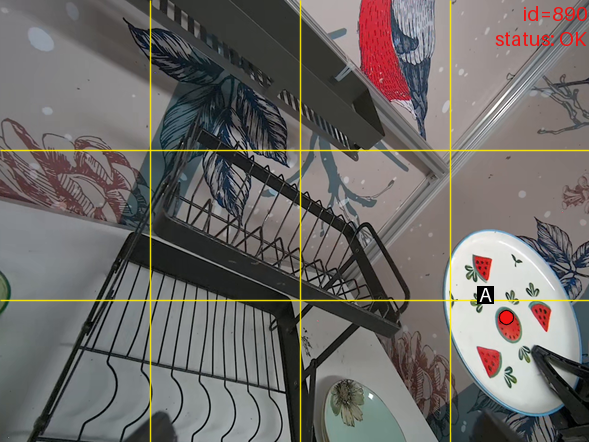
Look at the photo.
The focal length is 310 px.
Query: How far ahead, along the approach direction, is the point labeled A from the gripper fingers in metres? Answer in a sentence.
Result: Moving straight along its axis, the tool tip reaches the level of the point labeled A after 0.238 m.
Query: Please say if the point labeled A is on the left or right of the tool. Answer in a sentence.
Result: To reach the point labeled A, the hand has to go right.
